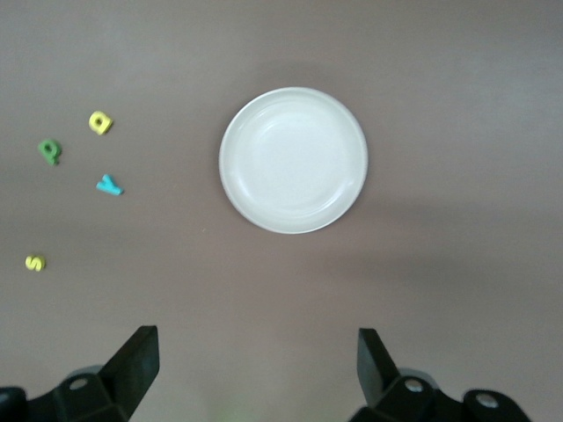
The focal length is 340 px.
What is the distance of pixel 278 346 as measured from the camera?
56.6cm

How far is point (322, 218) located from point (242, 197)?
0.118 m

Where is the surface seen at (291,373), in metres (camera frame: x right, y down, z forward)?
(0.013, 0.275, 0.579)

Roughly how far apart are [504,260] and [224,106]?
18.74 inches

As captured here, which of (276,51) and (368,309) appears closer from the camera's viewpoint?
(276,51)

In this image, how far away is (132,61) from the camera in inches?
17.93

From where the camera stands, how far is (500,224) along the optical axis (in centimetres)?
50.3

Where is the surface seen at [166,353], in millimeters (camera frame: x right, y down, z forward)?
(-199, 241, 575)

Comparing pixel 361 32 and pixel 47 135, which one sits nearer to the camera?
pixel 361 32

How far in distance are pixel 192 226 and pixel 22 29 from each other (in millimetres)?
342

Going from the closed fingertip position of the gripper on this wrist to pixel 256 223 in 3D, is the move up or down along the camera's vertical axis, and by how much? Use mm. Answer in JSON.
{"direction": "up", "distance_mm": 44}

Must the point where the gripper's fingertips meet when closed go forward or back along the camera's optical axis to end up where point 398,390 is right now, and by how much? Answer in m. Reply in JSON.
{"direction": "back", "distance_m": 0.061}

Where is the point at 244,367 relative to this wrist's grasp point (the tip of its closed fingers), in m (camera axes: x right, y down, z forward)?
(-0.055, 0.204, 0.415)

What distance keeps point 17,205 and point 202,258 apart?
11.48 inches

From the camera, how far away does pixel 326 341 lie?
1.840ft

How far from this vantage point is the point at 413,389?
0.332ft

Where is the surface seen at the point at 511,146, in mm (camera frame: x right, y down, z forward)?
(320, -93, 474)

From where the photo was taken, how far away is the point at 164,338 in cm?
56.7

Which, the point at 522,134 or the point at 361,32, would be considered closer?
the point at 361,32

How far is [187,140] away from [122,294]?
0.274 meters

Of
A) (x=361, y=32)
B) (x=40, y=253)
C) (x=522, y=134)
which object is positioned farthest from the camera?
(x=40, y=253)

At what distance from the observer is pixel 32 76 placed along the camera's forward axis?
18.23 inches

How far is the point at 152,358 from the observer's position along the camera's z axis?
0.145 metres

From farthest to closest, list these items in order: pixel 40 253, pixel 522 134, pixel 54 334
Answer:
pixel 54 334
pixel 40 253
pixel 522 134

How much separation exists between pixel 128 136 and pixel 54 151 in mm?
108

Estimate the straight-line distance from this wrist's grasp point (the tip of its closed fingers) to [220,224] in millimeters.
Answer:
361

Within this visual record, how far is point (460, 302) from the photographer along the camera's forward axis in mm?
537
